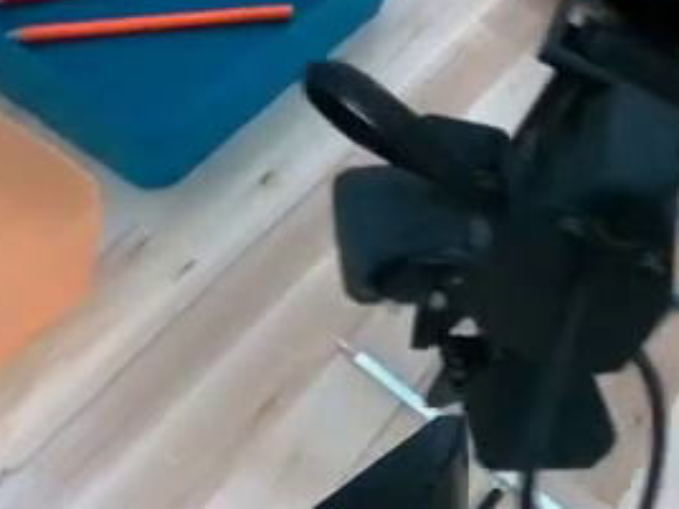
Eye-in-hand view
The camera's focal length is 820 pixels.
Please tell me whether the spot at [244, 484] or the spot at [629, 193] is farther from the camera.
The spot at [244, 484]
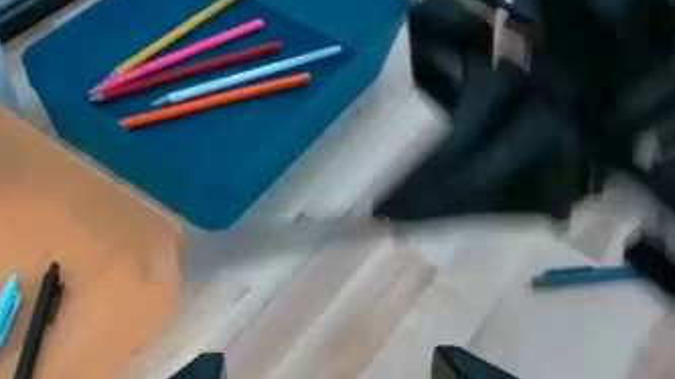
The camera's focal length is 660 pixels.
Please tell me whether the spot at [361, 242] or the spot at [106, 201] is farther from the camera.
The spot at [361, 242]
